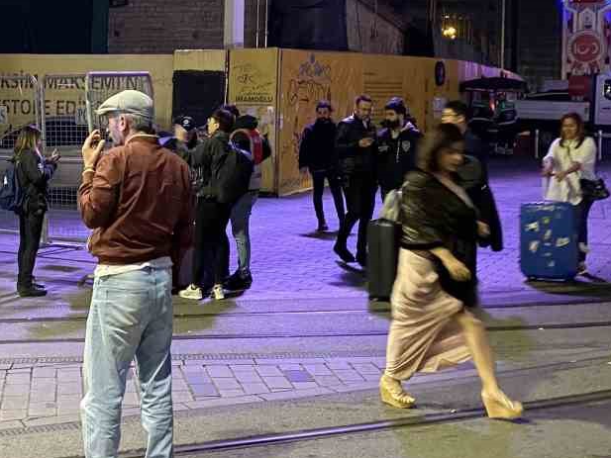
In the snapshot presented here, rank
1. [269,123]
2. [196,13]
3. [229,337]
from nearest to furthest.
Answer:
[229,337]
[269,123]
[196,13]

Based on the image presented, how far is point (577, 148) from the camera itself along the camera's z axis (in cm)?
1179

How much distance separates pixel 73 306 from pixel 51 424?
407 cm

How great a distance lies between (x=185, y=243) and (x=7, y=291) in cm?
640

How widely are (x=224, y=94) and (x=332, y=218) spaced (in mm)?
3872

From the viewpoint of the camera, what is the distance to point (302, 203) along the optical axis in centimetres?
1990

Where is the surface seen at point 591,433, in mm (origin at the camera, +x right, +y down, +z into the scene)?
(1565, 1128, 6540)

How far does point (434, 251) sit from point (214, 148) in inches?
181

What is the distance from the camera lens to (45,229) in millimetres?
14797

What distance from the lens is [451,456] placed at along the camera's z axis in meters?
6.04

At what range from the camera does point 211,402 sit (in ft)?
23.4

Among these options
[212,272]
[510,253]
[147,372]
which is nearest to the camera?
[147,372]

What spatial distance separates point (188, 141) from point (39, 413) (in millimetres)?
4962

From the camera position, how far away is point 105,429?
4.98 meters

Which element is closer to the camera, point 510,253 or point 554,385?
point 554,385

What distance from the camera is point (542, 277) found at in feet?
39.1

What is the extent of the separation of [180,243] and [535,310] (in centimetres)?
596

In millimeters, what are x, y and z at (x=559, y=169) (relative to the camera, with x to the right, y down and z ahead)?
(2577, -624, 11895)

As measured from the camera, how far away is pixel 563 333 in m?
9.53

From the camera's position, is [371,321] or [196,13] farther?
[196,13]

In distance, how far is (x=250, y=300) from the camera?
35.6 feet

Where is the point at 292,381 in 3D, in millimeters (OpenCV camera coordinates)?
(-98, 1031, 7692)

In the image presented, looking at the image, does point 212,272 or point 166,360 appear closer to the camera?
point 166,360
